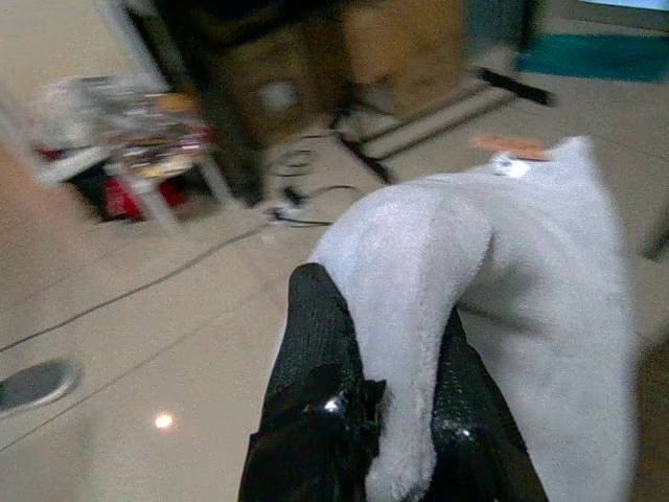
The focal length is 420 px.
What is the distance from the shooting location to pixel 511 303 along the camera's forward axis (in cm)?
10.4

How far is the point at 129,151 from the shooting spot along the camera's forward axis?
118.0 cm

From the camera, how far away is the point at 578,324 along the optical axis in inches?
4.19

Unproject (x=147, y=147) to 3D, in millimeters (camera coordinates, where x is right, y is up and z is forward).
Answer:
(-527, 282, 1180)

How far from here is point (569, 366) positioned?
4.16 inches

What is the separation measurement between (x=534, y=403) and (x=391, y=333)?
6.6cm

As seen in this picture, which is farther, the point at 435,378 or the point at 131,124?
the point at 131,124

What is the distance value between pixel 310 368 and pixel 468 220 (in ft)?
0.116

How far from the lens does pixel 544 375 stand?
0.106 meters

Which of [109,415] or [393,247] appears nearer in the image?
[393,247]

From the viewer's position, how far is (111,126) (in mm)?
1114

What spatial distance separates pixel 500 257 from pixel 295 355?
5.6 centimetres

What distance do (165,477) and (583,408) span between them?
1.012 metres

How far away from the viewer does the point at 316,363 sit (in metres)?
0.061

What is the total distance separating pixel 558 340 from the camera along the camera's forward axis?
0.105 meters

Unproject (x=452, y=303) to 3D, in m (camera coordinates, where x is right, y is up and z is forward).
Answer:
(0.018, -0.009, 0.066)

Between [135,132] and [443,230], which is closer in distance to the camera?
[443,230]
